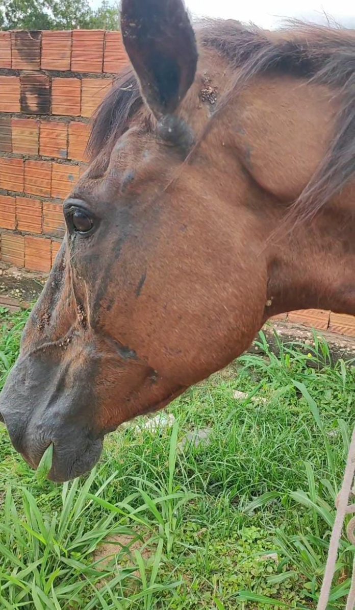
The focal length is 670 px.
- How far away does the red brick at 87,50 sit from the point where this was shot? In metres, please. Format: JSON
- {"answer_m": 3.1}
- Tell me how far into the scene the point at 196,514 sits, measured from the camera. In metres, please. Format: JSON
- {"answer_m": 2.2}
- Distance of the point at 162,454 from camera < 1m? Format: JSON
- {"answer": false}
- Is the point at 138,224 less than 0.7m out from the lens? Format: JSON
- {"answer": false}
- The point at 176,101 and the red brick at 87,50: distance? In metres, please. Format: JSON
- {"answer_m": 1.9}
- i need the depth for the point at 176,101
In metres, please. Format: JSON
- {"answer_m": 1.3}
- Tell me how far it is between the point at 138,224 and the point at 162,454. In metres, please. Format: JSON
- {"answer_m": 1.2}
